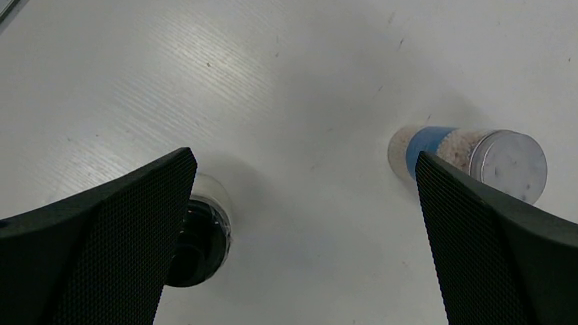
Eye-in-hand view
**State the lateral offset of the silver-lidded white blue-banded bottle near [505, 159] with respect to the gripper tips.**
right 5 inches

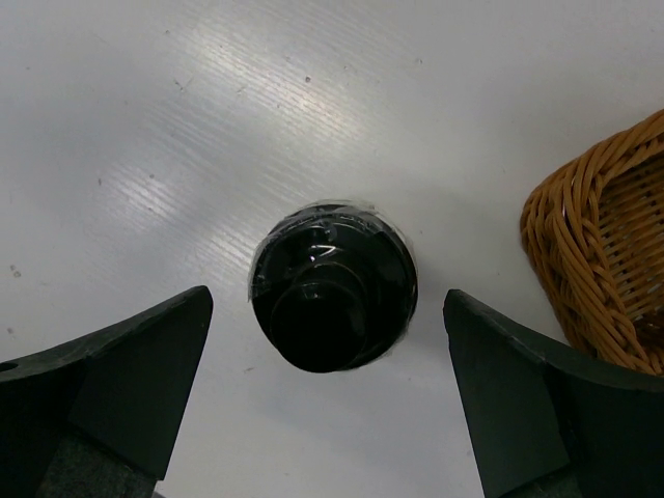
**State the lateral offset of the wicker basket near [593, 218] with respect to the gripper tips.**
right 4 inches

